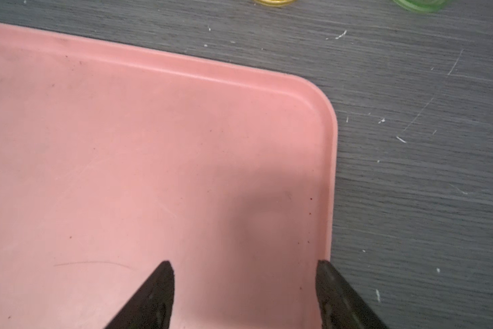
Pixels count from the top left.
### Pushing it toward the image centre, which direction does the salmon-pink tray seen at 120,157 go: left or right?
right

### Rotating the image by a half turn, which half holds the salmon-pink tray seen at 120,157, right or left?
right

